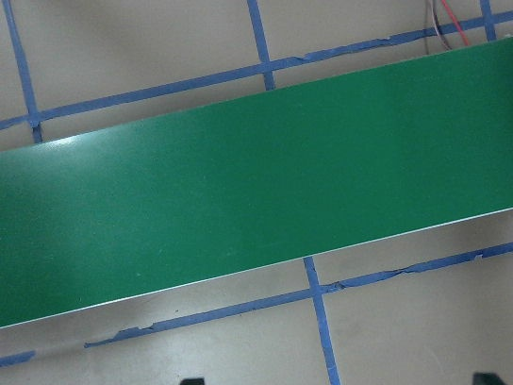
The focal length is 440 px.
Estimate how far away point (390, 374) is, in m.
0.478
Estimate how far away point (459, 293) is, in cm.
47.6
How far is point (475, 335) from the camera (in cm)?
47.9
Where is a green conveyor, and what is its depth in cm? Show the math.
Location: (288, 174)
Edges: (282, 90), (319, 251)
Span in the image = sqrt((319 - 282)^2 + (251 - 90)^2) = 165 px
Physical span ≈ 14.6 cm
Distance = focal length * physical span / span in the image = 440 * 14.6 / 165 = 38.9 cm
